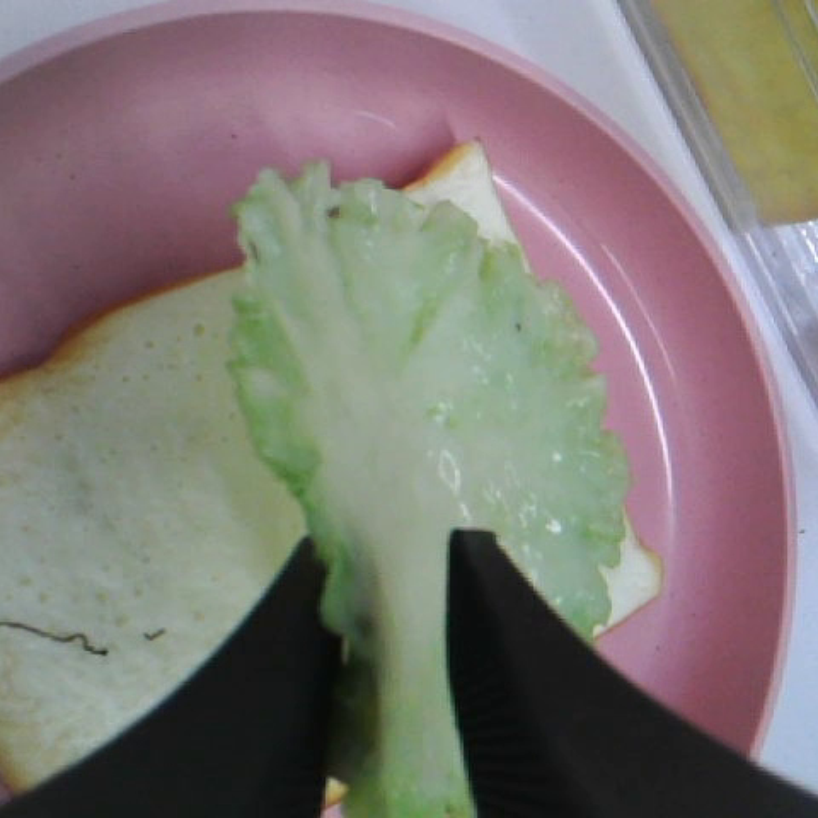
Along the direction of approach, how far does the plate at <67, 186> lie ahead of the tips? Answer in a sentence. Along the tool axis, the plate at <67, 186> sits beyond the tool tip by 63mm.
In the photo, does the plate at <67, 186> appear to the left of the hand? yes
